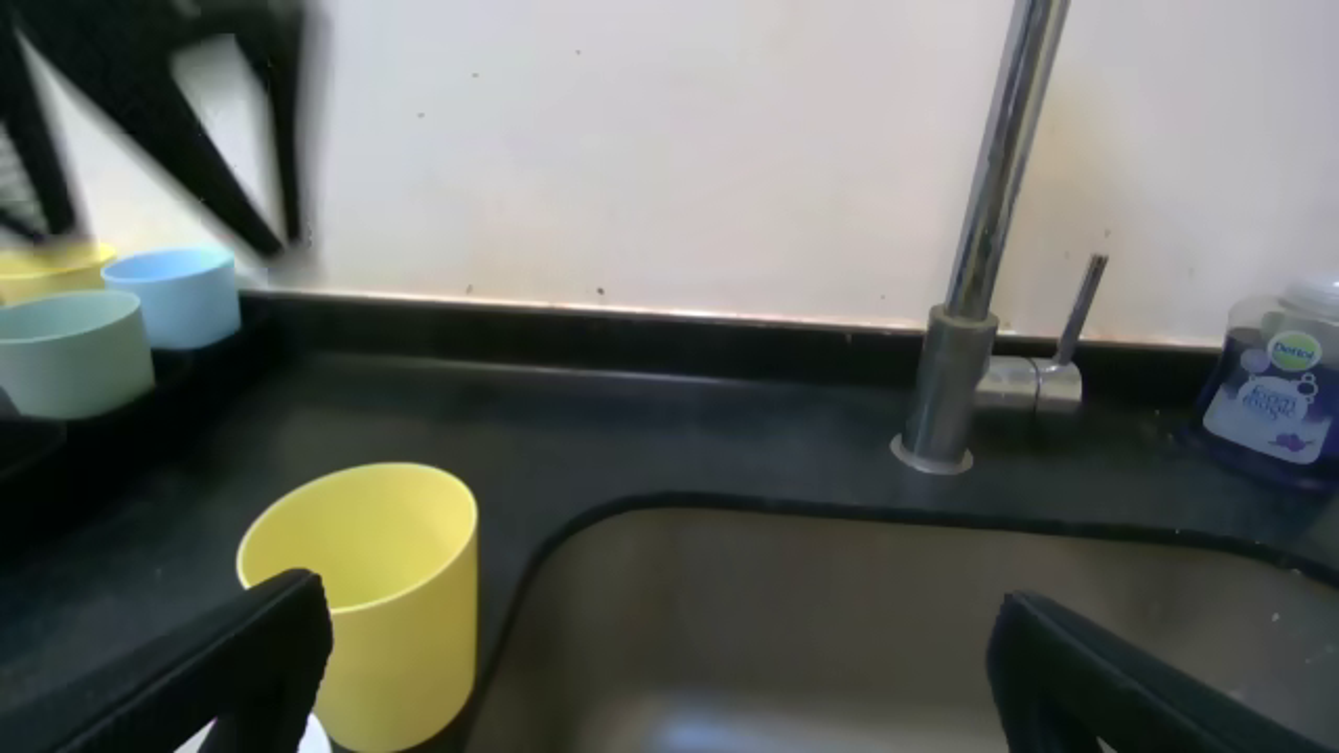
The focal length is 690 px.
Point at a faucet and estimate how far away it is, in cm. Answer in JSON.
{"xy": [965, 379], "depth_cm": 37.8}
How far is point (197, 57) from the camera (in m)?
0.163
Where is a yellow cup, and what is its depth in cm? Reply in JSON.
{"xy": [373, 526], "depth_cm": 26.0}
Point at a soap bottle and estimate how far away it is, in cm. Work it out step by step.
Pixel: (1266, 411)
Opposite edges: (1265, 298), (1265, 477)
Apparent size = 477 - 298 = 179 px
Physical size ≈ 10.9 cm
Distance from the camera = focal length * physical size / apparent size = 690 * 10.9 / 179 = 42.0 cm
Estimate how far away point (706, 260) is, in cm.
47.8
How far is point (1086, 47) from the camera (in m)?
0.405
